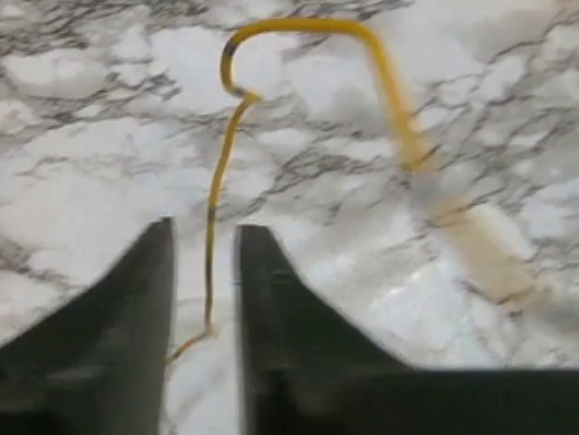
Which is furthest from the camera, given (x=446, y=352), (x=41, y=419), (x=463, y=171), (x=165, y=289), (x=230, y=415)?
(x=463, y=171)

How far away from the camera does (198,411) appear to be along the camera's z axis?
0.836 feet

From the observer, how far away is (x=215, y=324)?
0.27 metres

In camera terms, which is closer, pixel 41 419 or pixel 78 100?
pixel 41 419

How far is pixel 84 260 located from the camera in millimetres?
259

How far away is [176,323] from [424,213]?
0.368 feet

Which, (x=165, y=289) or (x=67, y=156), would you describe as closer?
(x=165, y=289)

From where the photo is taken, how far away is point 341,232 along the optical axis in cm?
29.1

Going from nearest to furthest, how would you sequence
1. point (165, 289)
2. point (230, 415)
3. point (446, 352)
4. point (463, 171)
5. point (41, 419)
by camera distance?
point (41, 419) < point (165, 289) < point (230, 415) < point (446, 352) < point (463, 171)

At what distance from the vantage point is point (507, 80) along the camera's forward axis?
339mm

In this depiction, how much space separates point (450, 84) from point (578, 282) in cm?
10.1

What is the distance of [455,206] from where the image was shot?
0.31m

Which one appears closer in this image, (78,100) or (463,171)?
(78,100)

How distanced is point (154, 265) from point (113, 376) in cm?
4.2

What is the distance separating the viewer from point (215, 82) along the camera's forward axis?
29.6cm

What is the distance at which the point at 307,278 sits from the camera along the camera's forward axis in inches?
11.07

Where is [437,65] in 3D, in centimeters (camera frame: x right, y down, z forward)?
(6.7, -6.9, 33.0)

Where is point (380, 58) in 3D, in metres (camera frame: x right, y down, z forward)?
(0.040, -0.071, 0.323)

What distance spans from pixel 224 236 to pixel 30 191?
0.07 m

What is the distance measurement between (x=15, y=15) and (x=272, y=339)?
0.24 meters

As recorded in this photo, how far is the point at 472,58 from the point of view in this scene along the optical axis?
13.30 inches

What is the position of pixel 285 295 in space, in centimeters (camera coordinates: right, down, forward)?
(-0.1, 1.1, 10.4)

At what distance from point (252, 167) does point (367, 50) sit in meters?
0.08
